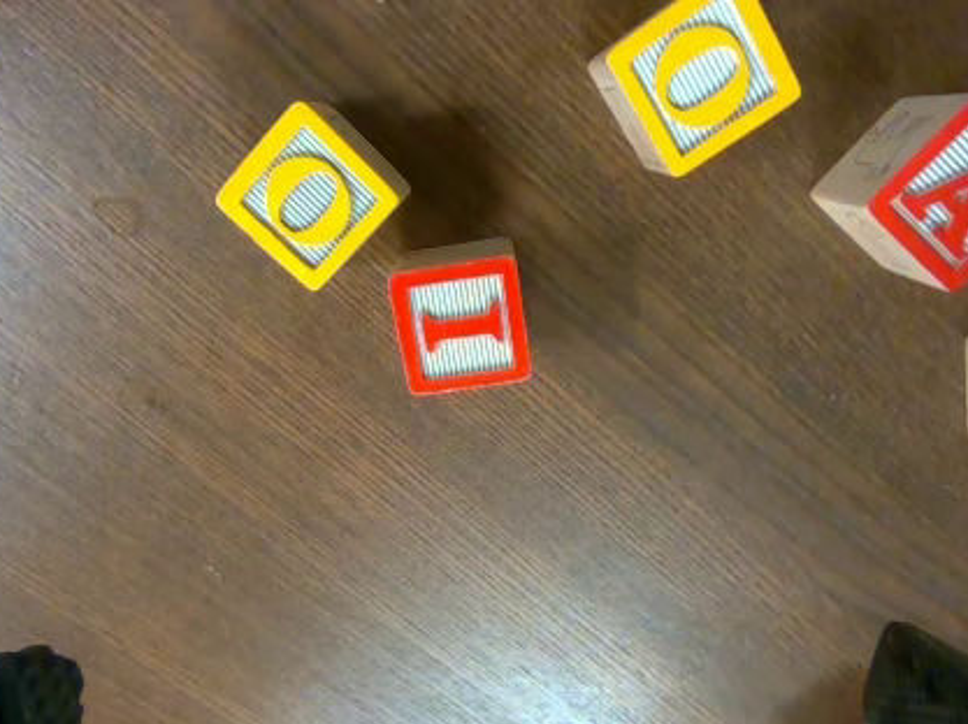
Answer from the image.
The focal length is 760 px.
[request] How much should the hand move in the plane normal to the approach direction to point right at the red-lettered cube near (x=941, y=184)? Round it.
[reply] 10 cm right and 5 cm up
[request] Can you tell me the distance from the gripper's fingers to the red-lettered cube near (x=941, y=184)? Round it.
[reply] 15 cm
